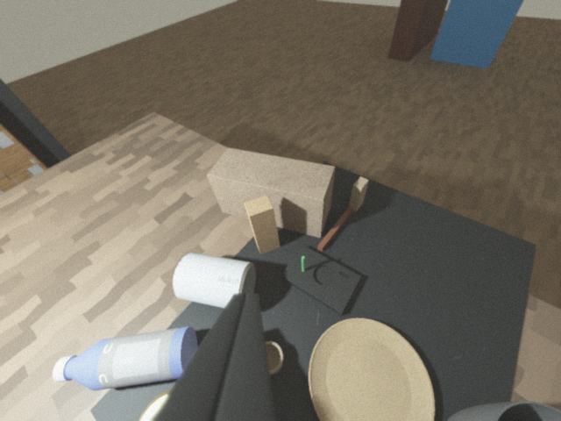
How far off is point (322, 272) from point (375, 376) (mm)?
158 mm.

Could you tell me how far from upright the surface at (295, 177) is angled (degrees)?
90 deg.

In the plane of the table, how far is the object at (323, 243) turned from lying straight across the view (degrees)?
51 deg.

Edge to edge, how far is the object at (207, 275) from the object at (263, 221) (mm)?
39 mm.

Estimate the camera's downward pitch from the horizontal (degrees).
51 deg.

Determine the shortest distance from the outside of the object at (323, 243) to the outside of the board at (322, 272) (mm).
12 mm.

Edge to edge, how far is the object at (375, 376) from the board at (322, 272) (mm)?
10 mm.

